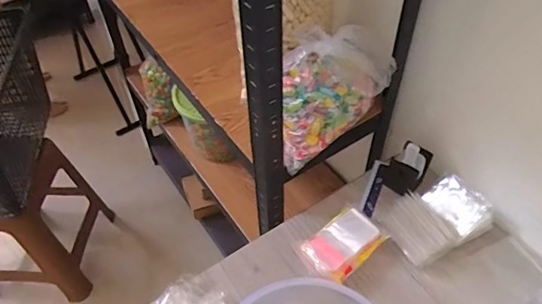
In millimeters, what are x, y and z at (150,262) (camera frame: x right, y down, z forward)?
(-454, 419, 1656)

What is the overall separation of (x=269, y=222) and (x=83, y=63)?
1567mm

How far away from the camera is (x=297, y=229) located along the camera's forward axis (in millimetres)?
774

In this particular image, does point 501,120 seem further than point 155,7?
No

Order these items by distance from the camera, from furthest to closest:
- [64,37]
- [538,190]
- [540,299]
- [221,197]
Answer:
[64,37] → [221,197] → [538,190] → [540,299]

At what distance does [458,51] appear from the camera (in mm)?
715

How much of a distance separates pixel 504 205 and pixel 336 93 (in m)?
0.359

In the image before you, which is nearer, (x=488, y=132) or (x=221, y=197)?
(x=488, y=132)

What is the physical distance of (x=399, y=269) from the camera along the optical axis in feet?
2.356

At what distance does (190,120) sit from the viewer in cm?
110.6

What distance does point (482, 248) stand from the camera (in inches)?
28.85

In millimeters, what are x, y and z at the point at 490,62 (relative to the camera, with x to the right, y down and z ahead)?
(357, -145, 712)

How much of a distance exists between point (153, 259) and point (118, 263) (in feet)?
0.407

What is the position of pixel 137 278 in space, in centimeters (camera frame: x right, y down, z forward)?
(-49.9, 47.4, 163.7)

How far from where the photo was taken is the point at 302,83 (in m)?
0.718

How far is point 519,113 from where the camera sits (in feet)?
2.386

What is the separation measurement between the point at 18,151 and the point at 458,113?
3.745ft

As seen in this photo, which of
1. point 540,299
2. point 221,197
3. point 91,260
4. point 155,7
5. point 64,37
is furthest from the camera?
point 64,37

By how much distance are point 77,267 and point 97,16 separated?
1.737 metres

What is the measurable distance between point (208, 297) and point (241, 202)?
536 mm

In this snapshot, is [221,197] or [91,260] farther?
[91,260]

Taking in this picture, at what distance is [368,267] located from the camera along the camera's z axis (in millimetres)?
715

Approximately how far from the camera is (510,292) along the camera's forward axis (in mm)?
688
